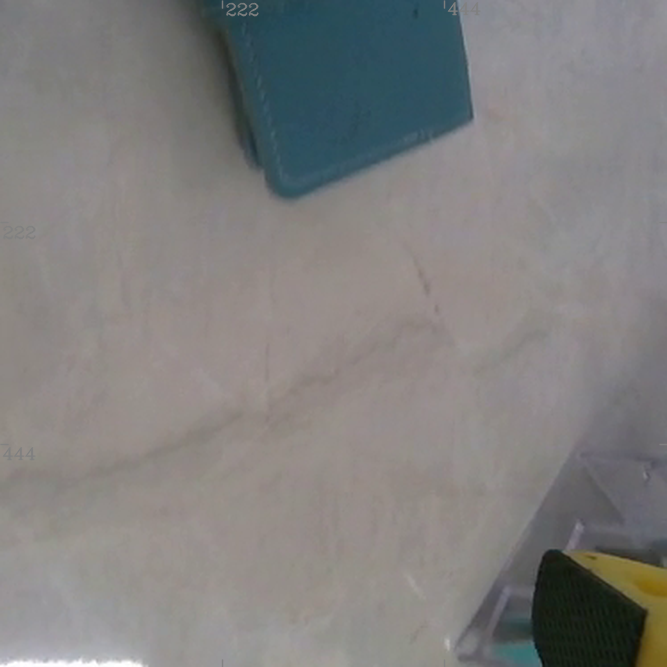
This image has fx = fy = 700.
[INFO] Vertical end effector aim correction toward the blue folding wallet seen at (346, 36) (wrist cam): Up.
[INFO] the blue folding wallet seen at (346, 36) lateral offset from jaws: Right 2.3 centimeters.
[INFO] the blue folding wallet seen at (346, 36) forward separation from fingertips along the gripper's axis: 10.7 centimeters.
